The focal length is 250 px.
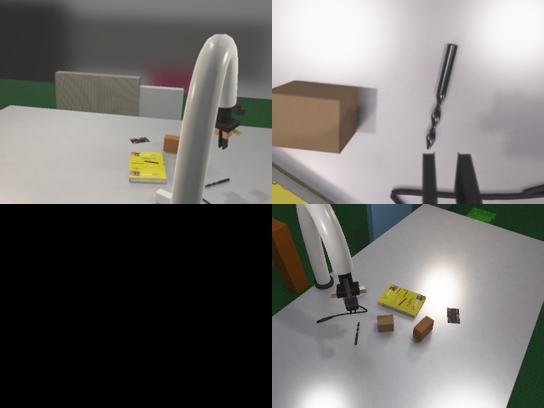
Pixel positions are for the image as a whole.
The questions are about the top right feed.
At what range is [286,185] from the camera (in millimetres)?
281

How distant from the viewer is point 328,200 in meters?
0.297

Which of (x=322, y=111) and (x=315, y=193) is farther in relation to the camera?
(x=315, y=193)

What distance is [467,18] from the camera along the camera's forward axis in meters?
0.226

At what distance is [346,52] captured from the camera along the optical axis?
0.246m

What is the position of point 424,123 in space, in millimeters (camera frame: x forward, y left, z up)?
(259, -18, -22)

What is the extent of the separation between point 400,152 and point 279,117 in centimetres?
12.2

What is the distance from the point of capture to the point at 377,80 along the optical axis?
251 millimetres

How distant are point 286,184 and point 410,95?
6.77 inches

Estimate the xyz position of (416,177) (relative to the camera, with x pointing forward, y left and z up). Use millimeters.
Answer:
(278, -10, -85)

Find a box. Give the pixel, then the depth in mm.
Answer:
(310, 116), 212 mm

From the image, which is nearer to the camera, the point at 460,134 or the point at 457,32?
the point at 457,32

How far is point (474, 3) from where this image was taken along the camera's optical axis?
0.729ft

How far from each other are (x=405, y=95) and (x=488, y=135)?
0.096 meters

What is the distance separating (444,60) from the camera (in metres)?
0.233

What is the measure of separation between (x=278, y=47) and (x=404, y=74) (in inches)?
5.04

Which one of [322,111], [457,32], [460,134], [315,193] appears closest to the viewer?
[322,111]

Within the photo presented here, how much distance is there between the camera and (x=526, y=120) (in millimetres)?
248
